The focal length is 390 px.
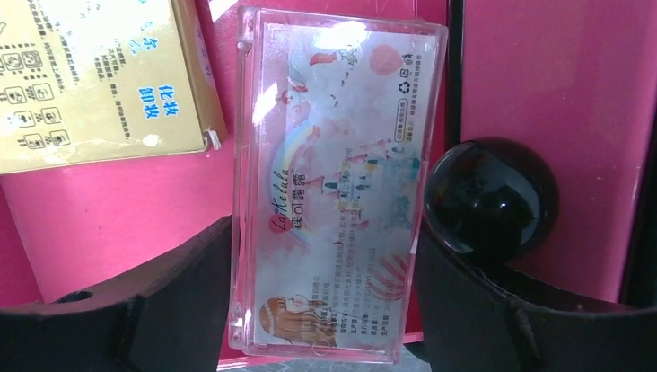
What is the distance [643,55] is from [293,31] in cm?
7.5

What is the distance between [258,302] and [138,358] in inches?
2.18

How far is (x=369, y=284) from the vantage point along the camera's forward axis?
4.79 inches

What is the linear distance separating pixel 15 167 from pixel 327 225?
0.355ft

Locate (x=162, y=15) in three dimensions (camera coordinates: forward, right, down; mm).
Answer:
(121, -53, -54)

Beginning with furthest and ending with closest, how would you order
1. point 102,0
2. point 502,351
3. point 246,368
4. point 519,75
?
point 246,368
point 102,0
point 519,75
point 502,351

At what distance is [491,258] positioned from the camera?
0.10m

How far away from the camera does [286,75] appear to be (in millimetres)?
104

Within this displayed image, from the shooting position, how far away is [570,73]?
84 mm

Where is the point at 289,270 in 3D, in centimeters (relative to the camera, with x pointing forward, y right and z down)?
(12.0, -1.2, 2.6)

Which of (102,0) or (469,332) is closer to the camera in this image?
(469,332)

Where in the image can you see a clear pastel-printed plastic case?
(328, 179)

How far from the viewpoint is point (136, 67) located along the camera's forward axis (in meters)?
0.12

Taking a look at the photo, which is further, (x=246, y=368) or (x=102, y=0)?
(x=246, y=368)

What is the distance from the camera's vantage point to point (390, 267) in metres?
0.12

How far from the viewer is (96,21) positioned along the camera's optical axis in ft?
0.39

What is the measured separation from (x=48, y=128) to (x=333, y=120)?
9.7cm

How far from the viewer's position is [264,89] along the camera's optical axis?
0.346 feet
